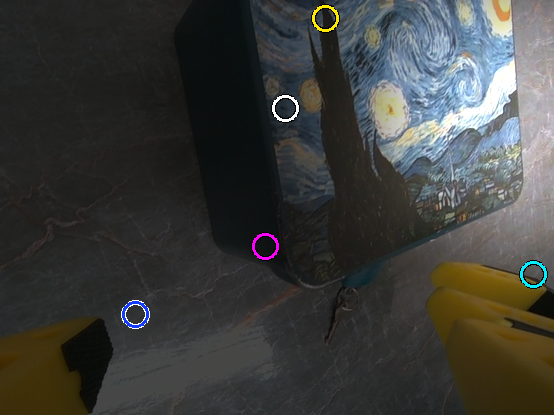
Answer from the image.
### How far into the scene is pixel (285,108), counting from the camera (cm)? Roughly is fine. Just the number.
11

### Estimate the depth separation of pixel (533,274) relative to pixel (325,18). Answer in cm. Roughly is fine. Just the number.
26

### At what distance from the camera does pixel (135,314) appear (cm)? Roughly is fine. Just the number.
16

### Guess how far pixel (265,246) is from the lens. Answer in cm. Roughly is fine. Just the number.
13

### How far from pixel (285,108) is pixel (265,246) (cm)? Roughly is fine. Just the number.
5

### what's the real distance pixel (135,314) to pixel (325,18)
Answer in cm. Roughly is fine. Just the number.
15

